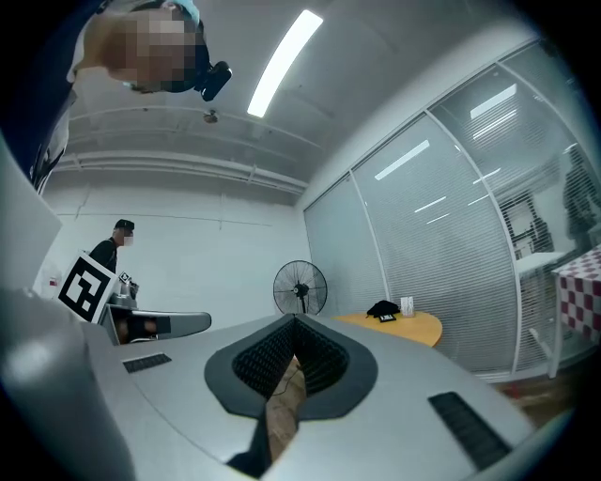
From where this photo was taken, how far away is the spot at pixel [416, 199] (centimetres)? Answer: 96.5 cm.
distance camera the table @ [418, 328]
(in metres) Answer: 0.557 m.
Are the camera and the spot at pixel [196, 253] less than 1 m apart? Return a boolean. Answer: False
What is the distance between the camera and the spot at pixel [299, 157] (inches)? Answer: 96.3 in.
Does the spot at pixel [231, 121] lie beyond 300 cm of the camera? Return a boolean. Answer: False
